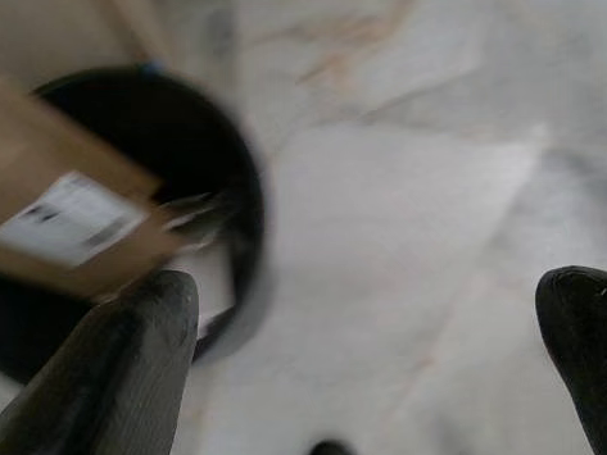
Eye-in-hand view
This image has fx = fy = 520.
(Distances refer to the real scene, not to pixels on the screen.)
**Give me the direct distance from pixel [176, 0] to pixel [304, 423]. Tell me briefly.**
The distance of pixel [176, 0] from pixel [304, 423] is about 69.9 centimeters.

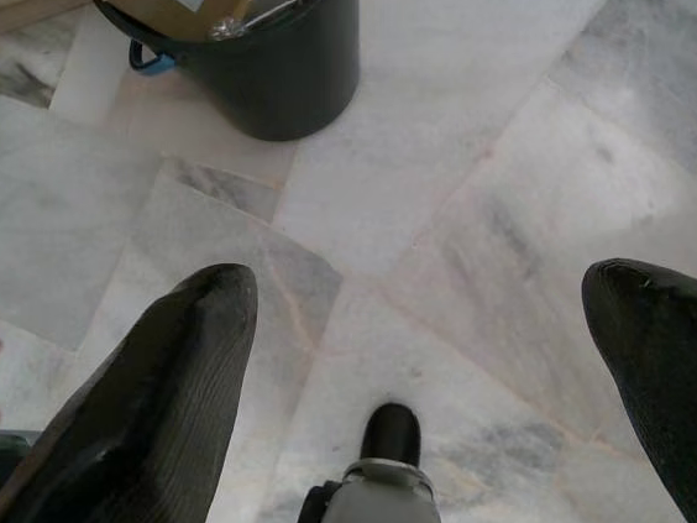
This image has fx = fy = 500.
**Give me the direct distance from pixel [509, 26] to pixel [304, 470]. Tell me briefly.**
The distance of pixel [509, 26] from pixel [304, 470] is about 68.5 centimeters.

